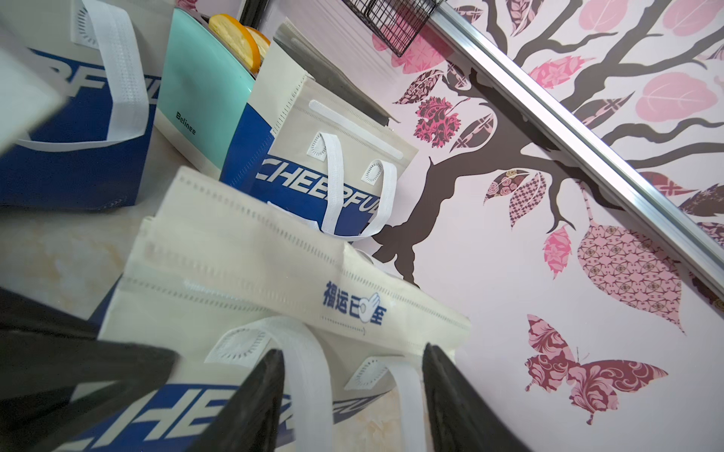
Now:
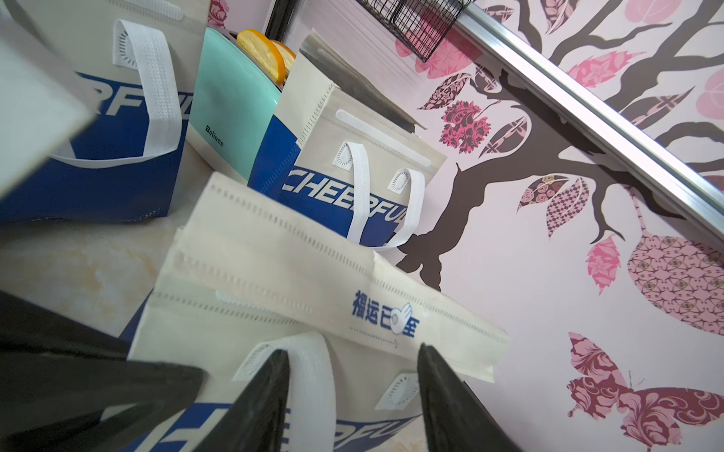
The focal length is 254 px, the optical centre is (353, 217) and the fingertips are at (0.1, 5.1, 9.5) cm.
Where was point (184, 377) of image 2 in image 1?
[156, 357]
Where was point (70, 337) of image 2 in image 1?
[39, 317]
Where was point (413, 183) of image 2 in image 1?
[385, 174]
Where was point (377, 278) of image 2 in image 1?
[346, 269]
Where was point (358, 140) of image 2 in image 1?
[332, 131]
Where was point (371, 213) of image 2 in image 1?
[345, 203]
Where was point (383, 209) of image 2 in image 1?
[357, 200]
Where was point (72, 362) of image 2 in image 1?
[42, 340]
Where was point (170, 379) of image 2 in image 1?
[141, 358]
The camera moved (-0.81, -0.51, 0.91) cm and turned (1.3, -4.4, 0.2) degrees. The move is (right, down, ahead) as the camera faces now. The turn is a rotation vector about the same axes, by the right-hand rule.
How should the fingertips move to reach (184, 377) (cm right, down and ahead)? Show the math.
Match in image 1: (156, 357)
Lens distortion: small, but non-square pixels can throw off triangulation
Estimated depth ≈ 10.6 cm
Right of the camera ≈ -7.0 cm
Down from the camera ≈ 6.3 cm
From the fingertips = (right, down, depth) − fingertips = (-7.0, 6.3, 10.6) − (0.1, 5.1, 9.5) = (-7.1, 1.2, 1.1) cm
If I closed now, would that point be between the fingertips? no
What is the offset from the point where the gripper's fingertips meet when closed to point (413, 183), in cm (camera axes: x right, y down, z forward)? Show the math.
Match in image 1: (385, 174)
Lens distortion: small
Without the rotation = (385, 174) rotated by (-1.3, 4.4, -0.2) degrees = (405, 179)
Disparity in x = 405 − 413 = -8 px, too small to triangulate
Estimated depth ≈ 31.2 cm
Right of the camera ≈ 7.4 cm
Down from the camera ≈ -3.9 cm
From the fingertips = (right, down, depth) − fingertips = (7.4, -3.9, 31.2) − (0.1, 5.1, 9.5) = (7.3, -9.0, 21.7) cm
If I closed now, would that point be between the fingertips? no
